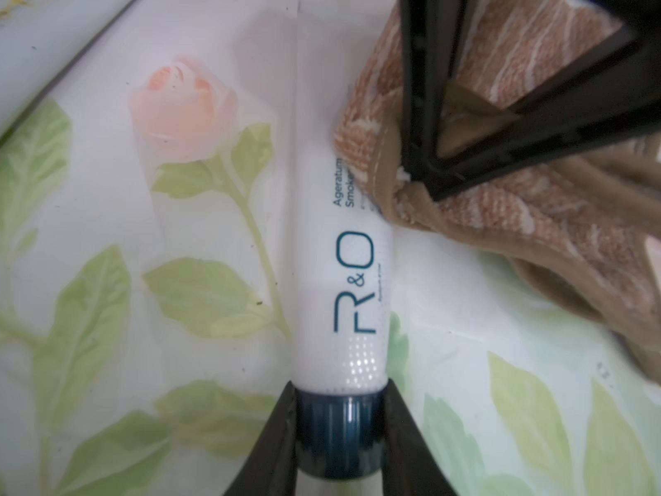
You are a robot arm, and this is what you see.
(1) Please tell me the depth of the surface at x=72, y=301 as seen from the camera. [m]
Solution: It's about 0.105 m away.
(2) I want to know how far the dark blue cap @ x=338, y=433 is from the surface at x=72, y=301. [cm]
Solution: I'd say 10.3 cm.
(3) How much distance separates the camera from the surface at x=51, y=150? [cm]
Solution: 11.7 cm.
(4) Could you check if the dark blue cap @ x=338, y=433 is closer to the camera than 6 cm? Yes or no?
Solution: no
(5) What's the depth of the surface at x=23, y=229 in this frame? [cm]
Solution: Approximately 11.0 cm.
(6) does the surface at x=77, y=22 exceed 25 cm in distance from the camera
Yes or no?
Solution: no
